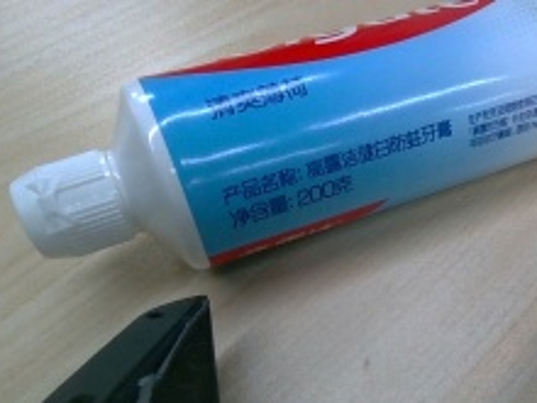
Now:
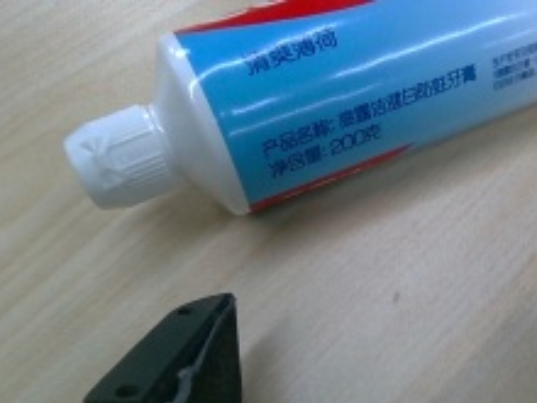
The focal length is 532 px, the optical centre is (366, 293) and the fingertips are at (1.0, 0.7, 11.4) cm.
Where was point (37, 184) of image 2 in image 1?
out of view
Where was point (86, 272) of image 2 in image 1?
[28, 328]
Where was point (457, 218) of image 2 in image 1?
[434, 281]
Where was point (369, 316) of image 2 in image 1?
[338, 381]
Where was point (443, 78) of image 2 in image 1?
[417, 132]
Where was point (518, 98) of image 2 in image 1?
[496, 159]
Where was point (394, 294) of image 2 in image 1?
[364, 361]
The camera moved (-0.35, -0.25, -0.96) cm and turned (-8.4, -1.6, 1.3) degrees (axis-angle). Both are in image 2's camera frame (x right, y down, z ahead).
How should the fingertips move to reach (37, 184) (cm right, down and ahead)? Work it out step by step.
In image 1: out of view, so can't triangulate
Depth by eye ≈ 13.7 cm
Right of the camera = (x - centre x) · depth / focal length = (37 - 366) · 13.7 / 532 = -8.5 cm
Down from the camera = (y - centre y) · depth / focal length = (184 - 293) · 13.7 / 532 = -2.8 cm
From the fingertips = (right, down, depth) - fingertips = (-8.5, -2.8, 13.7) - (1.0, 0.7, 11.4) = (-9.5, -3.5, 2.3) cm
Would closing now pinch that exact spot? no
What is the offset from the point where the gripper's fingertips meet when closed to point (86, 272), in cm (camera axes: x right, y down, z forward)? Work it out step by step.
In image 1: (28, 328)
Lens distortion: small
Corrected for the turn = (28, 328) rotated by (8.4, 1.6, -1.3) degrees = (48, 257)
Parallax in x = 48 - 86 = -38 px
Pixels from centre = 48 - 366 = -318 px
Depth = (focal length · move right - pixels from centre · move ahead) / parallax = (532 · (-0.35) - (-318) · (-0.96)) / (-38) = (-186.2 - 305.28) / (-38) = -491.48 / (-38) = 12.9 cm
Right of the camera = (x - centre x) · depth / focal length = (86 - 366) · 12.9 / 532 = -6.8 cm
Down from the camera = (y - centre y) · depth / focal length = (272 - 293) · 12.9 / 532 = -0.5 cm
From the fingertips = (right, down, depth) - fingertips = (-6.8, -0.5, 12.9) - (1.0, 0.7, 11.4) = (-7.8, -1.2, 1.5) cm
Would closing now pinch that exact spot? no
